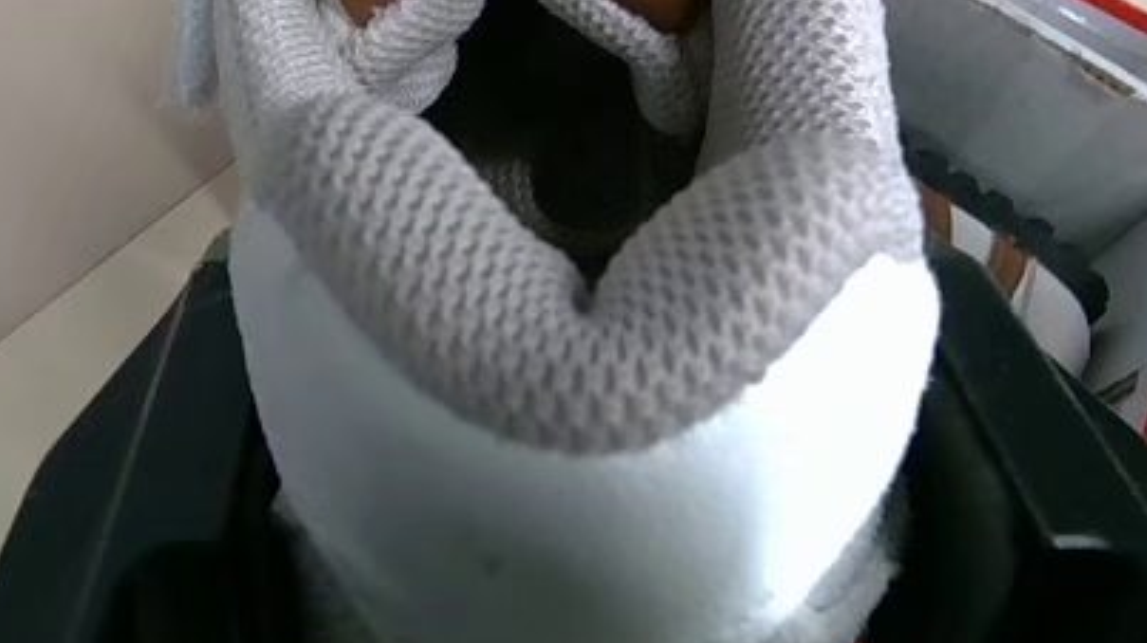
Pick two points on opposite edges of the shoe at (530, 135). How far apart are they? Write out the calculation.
Real size ≈ 3.8 cm
Endpoints: (247, 186), (885, 72)
Apparent size = √((885 − 247)² + (186 − 72)²) = 648 px
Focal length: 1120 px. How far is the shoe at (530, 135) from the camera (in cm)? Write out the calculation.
Distance = focal length × real size ÷ apparent size = 1120 × 3.8 ÷ 648 = 6.6 cm
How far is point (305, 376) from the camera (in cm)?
6.0
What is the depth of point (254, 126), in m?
0.07
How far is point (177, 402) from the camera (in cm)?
6.8
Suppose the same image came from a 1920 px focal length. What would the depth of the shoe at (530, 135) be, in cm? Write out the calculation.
Distance = focal length × real size ÷ apparent size = 1920 × 3.8 ÷ 648 = 11.3 cm
